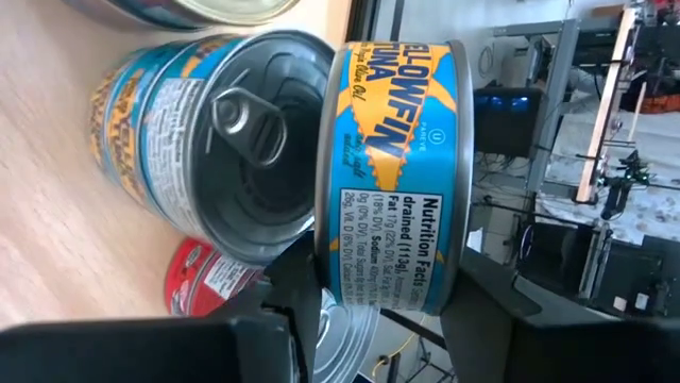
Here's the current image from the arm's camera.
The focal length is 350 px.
1. So between the blue yellowfin tuna tin seen at (x=397, y=142) and the silver pull-tab lid, which one is the smaller item in reality? Format: JSON
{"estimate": "silver pull-tab lid"}
2. Which horizontal direction in the frame leads the blue yellowfin tuna tin seen at (x=397, y=142) to the silver pull-tab lid? Format: JSON
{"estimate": "left"}
3. which direction in depth does the silver pull-tab lid travel to get to the blue yellowfin tuna tin seen at (x=397, y=142): farther from the camera or closer to it? Format: JSON
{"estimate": "closer"}
